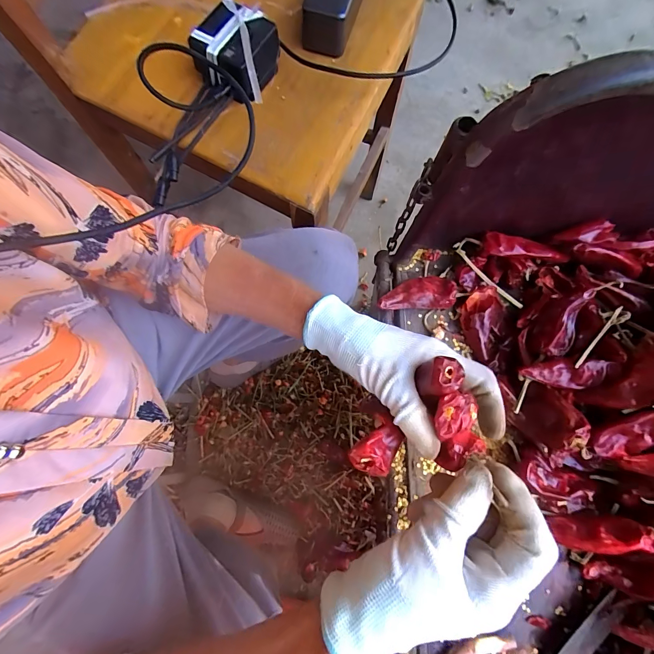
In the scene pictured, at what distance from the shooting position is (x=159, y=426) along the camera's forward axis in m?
0.373

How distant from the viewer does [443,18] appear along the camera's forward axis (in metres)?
1.055

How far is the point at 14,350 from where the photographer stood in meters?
0.222

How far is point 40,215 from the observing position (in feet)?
0.758

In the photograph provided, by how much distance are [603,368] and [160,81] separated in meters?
0.573

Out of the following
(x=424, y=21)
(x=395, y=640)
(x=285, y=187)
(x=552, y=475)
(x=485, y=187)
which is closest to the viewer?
(x=395, y=640)

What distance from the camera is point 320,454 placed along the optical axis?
657 millimetres

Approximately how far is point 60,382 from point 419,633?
0.301 meters

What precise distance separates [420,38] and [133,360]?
1379 millimetres

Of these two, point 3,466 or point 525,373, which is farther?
point 525,373

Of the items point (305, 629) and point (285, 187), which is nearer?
point (305, 629)

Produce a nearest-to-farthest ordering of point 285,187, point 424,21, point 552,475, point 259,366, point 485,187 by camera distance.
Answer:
point 485,187
point 552,475
point 285,187
point 259,366
point 424,21

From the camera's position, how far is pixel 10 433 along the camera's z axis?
22.3 cm

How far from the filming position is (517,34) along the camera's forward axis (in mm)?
1094

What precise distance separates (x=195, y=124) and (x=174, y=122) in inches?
1.48

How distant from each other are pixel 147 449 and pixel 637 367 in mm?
465

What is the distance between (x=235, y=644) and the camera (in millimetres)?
239

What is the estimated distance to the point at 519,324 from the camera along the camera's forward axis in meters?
0.333

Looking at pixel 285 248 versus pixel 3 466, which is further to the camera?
pixel 285 248

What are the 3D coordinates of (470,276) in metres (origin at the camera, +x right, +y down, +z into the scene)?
(0.154, -0.054, 0.359)

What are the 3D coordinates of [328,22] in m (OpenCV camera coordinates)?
(0.002, -0.361, 0.397)

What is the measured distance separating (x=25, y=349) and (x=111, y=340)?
0.326 feet

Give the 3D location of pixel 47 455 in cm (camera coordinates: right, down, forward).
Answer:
(-21.3, 9.8, 25.6)
